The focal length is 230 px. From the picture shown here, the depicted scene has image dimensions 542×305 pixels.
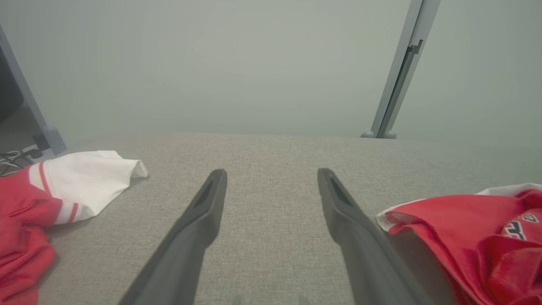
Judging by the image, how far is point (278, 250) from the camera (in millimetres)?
198

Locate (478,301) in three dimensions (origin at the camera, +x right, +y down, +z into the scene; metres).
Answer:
(0.113, 0.081, 0.113)

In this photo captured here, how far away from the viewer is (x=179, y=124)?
668 millimetres

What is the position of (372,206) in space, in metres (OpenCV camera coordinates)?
(0.112, 0.060, 0.245)

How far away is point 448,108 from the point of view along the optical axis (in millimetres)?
669

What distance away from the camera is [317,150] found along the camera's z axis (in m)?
0.356

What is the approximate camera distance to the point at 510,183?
0.298 meters

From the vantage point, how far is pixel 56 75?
57.7 cm

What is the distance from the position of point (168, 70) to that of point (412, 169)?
58.4cm

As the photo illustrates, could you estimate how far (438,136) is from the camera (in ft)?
2.353

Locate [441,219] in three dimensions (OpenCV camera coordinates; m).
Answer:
(0.135, 0.053, 0.172)

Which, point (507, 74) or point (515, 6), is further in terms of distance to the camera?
point (507, 74)

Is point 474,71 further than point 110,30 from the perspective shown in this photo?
Yes

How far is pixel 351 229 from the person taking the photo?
0.072m

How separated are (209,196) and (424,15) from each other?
706mm

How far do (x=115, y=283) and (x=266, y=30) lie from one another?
1.831ft

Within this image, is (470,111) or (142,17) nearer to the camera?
(142,17)

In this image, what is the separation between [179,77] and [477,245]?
644 mm

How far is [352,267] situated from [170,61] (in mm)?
638

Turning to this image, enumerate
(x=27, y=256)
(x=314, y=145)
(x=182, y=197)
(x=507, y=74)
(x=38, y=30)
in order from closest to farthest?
(x=27, y=256)
(x=182, y=197)
(x=314, y=145)
(x=38, y=30)
(x=507, y=74)

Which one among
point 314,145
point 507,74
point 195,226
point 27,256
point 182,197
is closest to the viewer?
point 195,226

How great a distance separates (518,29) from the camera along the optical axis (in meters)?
0.548

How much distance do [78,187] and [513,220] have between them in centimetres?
40.6
